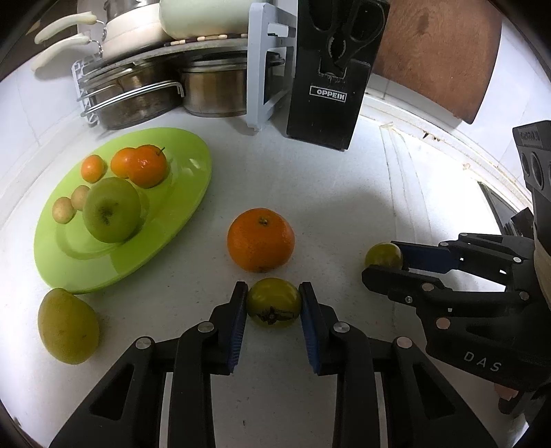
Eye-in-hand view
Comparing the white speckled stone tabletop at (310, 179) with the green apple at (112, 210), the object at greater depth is the white speckled stone tabletop.
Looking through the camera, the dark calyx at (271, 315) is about 10.1 centimetres away.
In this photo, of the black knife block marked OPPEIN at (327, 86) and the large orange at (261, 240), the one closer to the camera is the large orange.
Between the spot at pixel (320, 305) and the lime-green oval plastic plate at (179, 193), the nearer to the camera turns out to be the spot at pixel (320, 305).
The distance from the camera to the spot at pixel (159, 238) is 13.2 centimetres.
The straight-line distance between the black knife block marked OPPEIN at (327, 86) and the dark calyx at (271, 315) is 23.4 centimetres.
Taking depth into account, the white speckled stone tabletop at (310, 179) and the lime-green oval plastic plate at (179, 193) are 12.5 centimetres apart.
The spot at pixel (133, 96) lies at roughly 21.4 centimetres from the camera.
